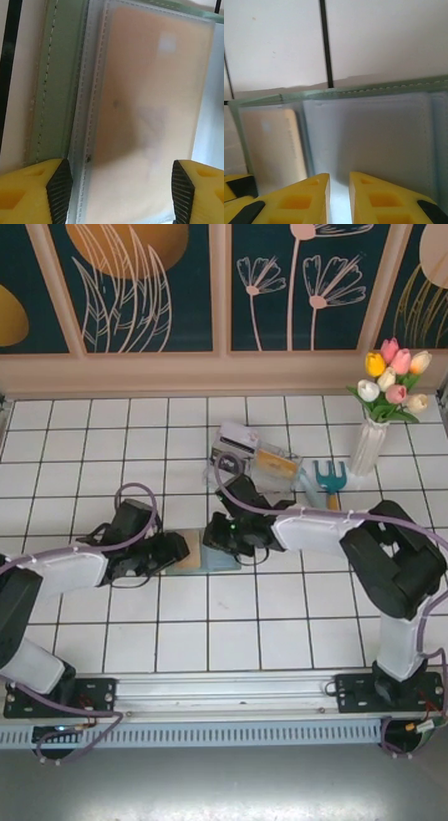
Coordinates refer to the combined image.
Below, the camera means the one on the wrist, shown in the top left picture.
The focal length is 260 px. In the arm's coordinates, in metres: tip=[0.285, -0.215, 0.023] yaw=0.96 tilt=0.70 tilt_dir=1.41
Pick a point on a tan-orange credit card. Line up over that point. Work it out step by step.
Tan-orange credit card: at (148, 114)
Where the gripper would land: (107, 162)
Offset right in the picture ≈ 0.019 m
Offset up in the picture ≈ 0.016 m
Picture right, in the arm's axes = (cos(yaw), sin(yaw)) = (cos(0.96), sin(0.96)) = (0.574, 0.819)
Picture up, in the arm's axes = (-sin(yaw), cos(yaw)) = (-0.819, 0.574)
Move = offset right × picture right + offset up × picture up = 0.019 × (0.574, 0.819) + 0.016 × (-0.819, 0.574) = (-0.002, 0.025) m
New position = tip + move = (0.285, -0.215) + (-0.002, 0.025) = (0.283, -0.190) m
Length of the move = √((-0.002)² + 0.025²) = 0.025 m
Lined up before moving (within 0.02 m)? 0.025 ≥ 0.02, so no
